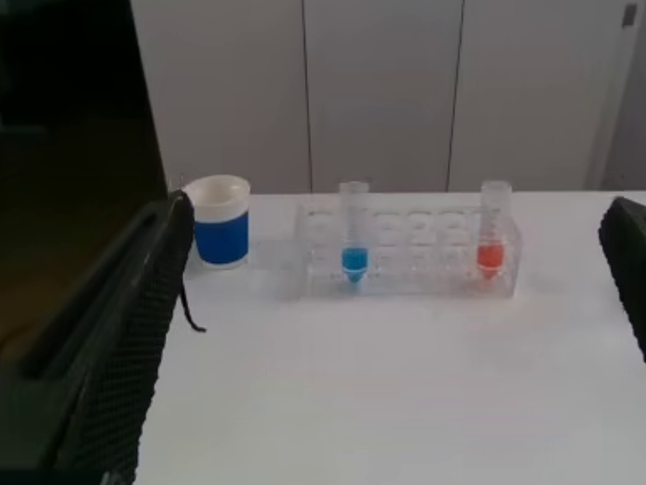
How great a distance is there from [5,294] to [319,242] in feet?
5.596

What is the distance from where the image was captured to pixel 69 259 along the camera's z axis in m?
2.052

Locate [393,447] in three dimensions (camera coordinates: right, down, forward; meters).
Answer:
(0.056, 0.163, 0.432)

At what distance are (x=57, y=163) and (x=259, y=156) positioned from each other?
173.2cm

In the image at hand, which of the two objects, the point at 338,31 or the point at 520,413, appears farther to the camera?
the point at 338,31

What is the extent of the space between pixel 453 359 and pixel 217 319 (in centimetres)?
24.4

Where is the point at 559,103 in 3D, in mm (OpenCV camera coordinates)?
(552, -325, 1233)

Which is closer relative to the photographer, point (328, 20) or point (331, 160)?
point (328, 20)

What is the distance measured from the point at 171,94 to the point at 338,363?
3.338ft

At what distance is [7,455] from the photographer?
65 millimetres

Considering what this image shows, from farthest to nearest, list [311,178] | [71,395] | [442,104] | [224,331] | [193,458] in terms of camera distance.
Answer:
1. [311,178]
2. [442,104]
3. [224,331]
4. [193,458]
5. [71,395]

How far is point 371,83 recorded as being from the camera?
1418 mm

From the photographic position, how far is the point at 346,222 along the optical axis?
56.9 centimetres

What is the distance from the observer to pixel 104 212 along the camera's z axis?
2.338 m

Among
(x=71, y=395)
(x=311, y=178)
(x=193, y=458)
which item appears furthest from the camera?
(x=311, y=178)

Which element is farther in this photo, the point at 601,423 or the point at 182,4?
the point at 182,4

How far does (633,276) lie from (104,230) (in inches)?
91.17

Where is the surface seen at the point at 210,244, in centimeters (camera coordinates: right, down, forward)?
(-12.7, 0.2, 62.4)

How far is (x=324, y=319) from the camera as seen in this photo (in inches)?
22.23

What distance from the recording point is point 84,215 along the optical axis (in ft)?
7.643

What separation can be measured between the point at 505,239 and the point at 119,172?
243.7cm

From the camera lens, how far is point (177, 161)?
1412 mm

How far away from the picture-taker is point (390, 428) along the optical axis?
1.464 feet
